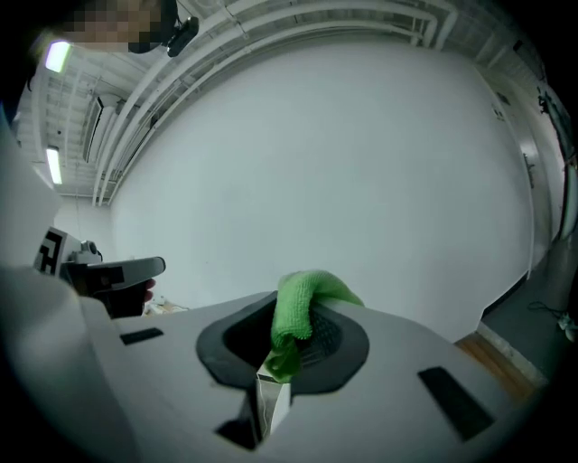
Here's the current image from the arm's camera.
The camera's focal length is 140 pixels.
[request] Let me check the distance from pixel <316, 304> to pixel <238, 217>. In centimeters, please. Answer in JSON.
[reply] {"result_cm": 71.3}
[request] Depth to pixel <238, 217>, please. In centimeters, please. Answer in JSON.
[reply] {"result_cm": 72.5}
[request] How far apart are pixel <399, 225> and pixel <314, 237> in real space, point to point, in centimeters? Answer in JSON.
[reply] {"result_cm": 39.5}
[request] closer one? pixel <386, 283> / pixel <316, 304>
Answer in JSON.
[reply] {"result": "pixel <316, 304>"}
[request] I want the depth gap: how far behind pixel <398, 263> is pixel <169, 237>, in centimeters? Answer in JSON.
[reply] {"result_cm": 40.8}
